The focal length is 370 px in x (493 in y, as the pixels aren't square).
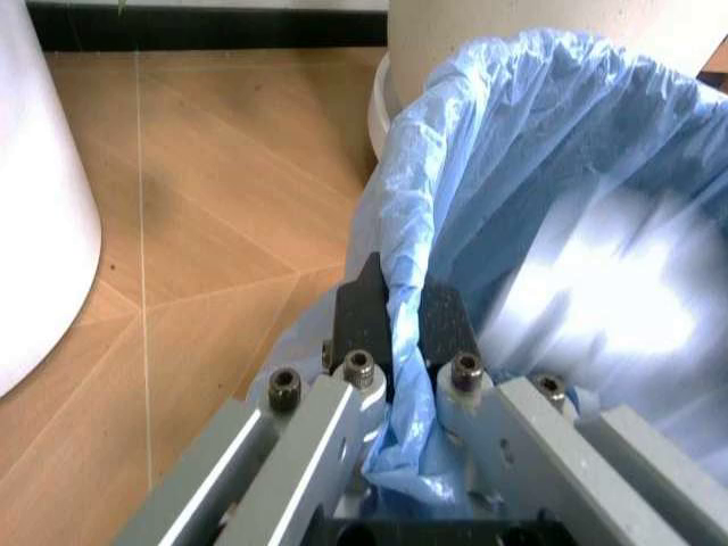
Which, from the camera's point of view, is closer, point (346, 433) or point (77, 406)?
point (346, 433)

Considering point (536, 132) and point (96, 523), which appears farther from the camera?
point (96, 523)

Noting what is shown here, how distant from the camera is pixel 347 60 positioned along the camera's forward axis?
2.676 ft

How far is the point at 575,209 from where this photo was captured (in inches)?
7.68

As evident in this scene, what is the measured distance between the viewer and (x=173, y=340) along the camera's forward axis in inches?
17.69

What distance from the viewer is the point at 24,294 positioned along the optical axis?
1.162ft

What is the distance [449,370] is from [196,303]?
1.479ft

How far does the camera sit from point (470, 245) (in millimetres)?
202

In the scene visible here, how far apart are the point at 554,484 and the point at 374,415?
40 mm

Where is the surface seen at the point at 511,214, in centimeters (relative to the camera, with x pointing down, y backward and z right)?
(-2.4, -19.7, 8.0)

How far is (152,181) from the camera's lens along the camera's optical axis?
1.814 ft

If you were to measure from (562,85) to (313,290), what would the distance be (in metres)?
0.403

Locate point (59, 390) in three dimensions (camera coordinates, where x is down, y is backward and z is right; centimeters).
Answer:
(9.5, -39.8, -33.0)

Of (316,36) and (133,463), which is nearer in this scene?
(133,463)

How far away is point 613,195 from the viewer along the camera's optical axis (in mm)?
190

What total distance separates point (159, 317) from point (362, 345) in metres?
0.441

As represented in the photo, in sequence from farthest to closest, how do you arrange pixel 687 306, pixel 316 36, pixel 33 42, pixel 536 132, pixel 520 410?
1. pixel 316 36
2. pixel 33 42
3. pixel 687 306
4. pixel 536 132
5. pixel 520 410

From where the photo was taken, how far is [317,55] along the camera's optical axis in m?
0.800

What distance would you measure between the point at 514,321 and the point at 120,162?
587mm

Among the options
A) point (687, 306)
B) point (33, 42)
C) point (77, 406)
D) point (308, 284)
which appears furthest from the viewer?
point (308, 284)

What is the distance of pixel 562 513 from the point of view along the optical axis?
0.065 m

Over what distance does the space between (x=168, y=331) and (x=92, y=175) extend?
0.239 metres

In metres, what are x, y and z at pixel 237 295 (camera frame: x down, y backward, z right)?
(0.021, -0.495, -0.168)
